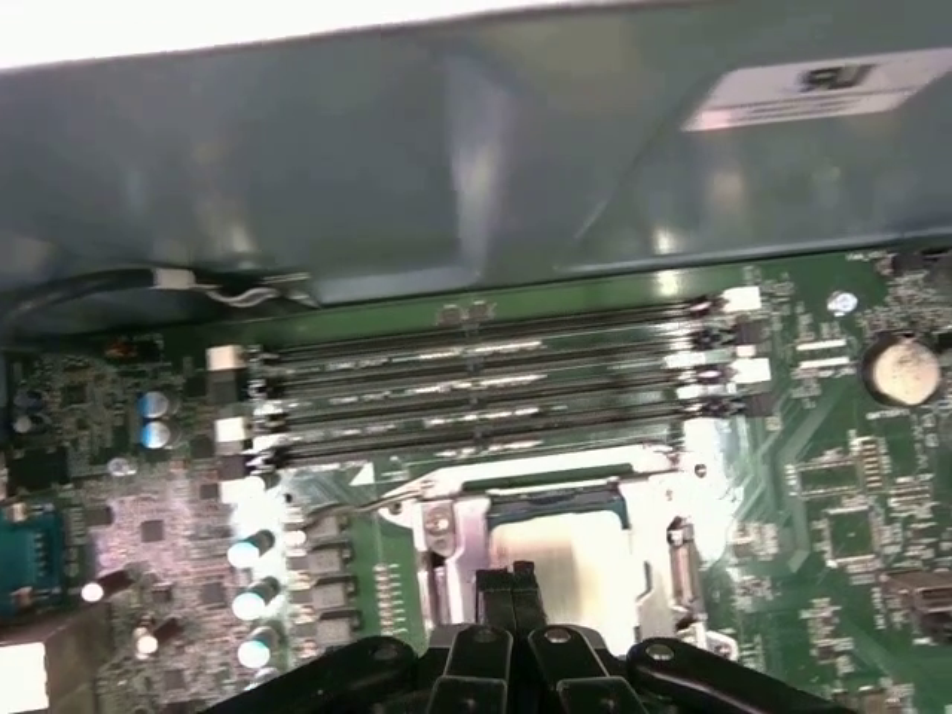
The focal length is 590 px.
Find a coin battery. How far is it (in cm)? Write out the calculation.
Position in the image: (900, 374)
Edge pixels: (900, 329), (900, 406)
Apparent size = 406 - 329 = 77 px
Actual size ≈ 2.4 cm
Depth = focal length * actual size / apparent size = 590 * 2.4 / 77 = 18.4 cm
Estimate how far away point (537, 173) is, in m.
0.097
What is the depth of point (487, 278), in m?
0.174
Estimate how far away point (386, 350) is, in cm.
18.0
